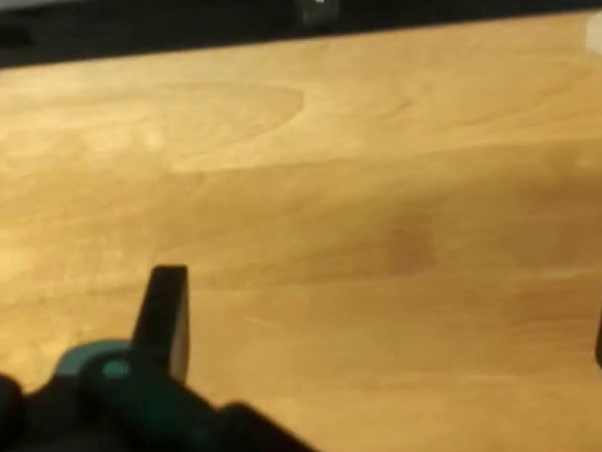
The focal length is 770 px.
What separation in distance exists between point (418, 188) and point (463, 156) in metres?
0.032

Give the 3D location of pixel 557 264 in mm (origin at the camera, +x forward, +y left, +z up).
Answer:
(477, -153, -23)

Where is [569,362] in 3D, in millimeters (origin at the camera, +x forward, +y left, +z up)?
(493, -165, -84)

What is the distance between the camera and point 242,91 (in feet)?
1.465

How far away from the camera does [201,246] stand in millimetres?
469

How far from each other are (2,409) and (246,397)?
402 millimetres

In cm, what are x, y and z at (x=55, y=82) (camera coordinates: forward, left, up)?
(44.2, 14.5, 8.4)

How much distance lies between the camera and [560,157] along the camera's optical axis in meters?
0.460

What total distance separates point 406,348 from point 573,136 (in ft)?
0.528

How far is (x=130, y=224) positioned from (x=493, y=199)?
0.714 feet

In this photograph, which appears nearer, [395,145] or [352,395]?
[395,145]

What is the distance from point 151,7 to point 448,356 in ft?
2.575

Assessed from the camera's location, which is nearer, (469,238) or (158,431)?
(158,431)

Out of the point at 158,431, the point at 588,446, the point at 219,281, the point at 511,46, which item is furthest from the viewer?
the point at 588,446

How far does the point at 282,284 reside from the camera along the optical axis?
18.75 inches

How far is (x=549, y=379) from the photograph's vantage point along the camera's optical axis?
49.6cm

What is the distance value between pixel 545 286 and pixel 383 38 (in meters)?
0.179

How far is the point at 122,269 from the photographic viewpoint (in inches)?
18.56

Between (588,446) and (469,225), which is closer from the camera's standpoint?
(469,225)

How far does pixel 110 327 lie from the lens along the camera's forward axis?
481 millimetres

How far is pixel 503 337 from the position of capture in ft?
1.601

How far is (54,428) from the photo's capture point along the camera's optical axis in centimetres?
10.9

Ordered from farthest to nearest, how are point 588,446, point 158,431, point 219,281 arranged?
point 588,446 > point 219,281 > point 158,431
